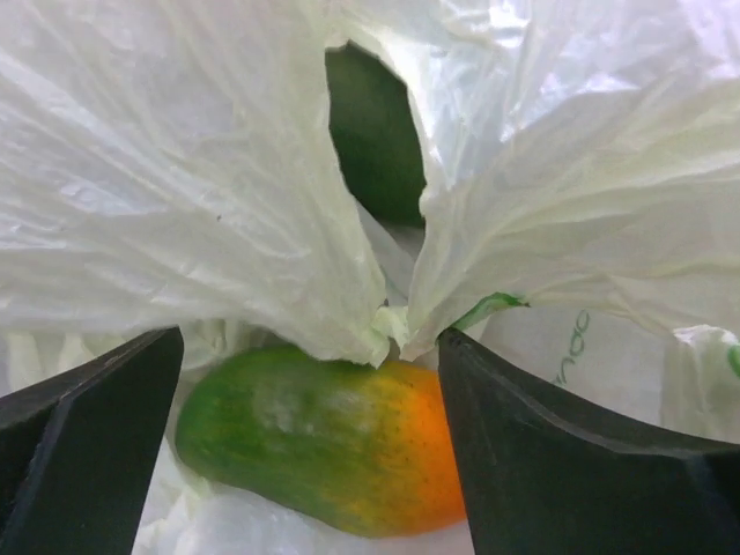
The sideways direction that takes the gripper away from the plastic bag located at (86,182) is right.
If the green-orange fake fruit located at (313,433) were picked up and set down at the plastic bag located at (86,182), it would have traveled across the image to the left.
The plastic bag located at (86,182) is the target; the vertical direction the green-orange fake fruit located at (313,433) needs to travel in the image is up.
